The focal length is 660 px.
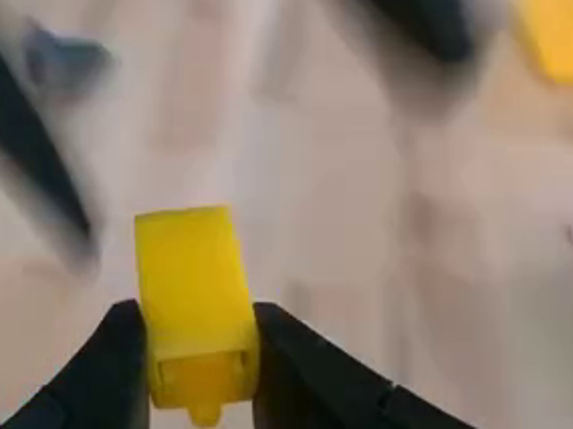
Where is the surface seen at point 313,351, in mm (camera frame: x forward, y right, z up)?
(92, 3, -19)

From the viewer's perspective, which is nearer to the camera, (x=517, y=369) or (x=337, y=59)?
(x=517, y=369)

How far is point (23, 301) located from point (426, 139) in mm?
227

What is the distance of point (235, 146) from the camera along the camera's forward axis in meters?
0.36

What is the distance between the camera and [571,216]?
341 mm

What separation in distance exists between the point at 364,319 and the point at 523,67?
0.23 m

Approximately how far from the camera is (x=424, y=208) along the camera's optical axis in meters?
0.34

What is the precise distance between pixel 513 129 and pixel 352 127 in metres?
0.09

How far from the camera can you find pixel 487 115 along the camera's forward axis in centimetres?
39.6

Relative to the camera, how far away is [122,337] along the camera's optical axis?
0.297 ft

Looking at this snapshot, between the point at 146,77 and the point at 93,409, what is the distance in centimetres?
35.6

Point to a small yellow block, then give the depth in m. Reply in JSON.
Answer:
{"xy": [190, 280], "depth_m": 0.103}

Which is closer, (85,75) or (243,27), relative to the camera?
(85,75)

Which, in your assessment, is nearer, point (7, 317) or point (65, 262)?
point (7, 317)

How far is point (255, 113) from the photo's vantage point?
0.38 m

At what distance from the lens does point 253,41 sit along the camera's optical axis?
438 mm

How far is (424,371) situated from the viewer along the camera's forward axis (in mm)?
271

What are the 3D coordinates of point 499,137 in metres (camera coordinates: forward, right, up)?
(0.381, 0.110, 0.041)
